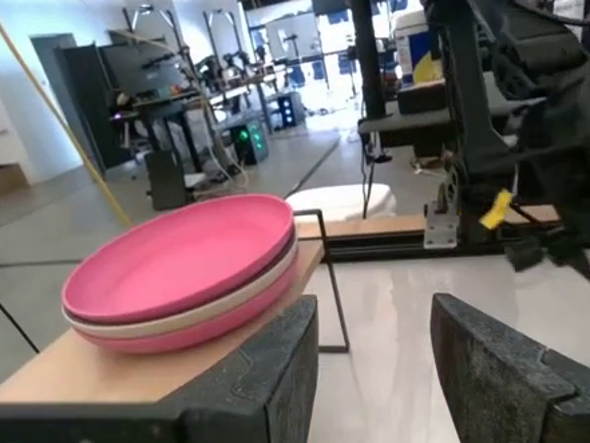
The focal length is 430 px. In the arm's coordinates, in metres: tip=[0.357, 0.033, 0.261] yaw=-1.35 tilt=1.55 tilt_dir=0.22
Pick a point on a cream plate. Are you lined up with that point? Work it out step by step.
Cream plate: pixel (237, 297)
Spot straight below the gripper: below the picture
Gap right in the picture ≈ -0.094 m
Gap up in the picture ≈ 0.175 m
Picture right, in the arm's axes = (cos(yaw), sin(yaw)) = (cos(-1.35), sin(-1.35)) = (0.219, -0.976)
Picture up, in the arm's axes = (-sin(yaw), cos(yaw)) = (0.976, 0.219)
Move = gap right × picture right + gap up × picture up = -0.094 × (0.219, -0.976) + 0.175 × (0.976, 0.219) = (0.150, 0.130) m
New position = tip + move = (0.357, 0.033) + (0.150, 0.130) = (0.507, 0.163) m
Length of the move = √(0.150² + 0.130²) = 0.198 m
Lined up (within 0.02 m)? 0.198 ≥ 0.02, so no
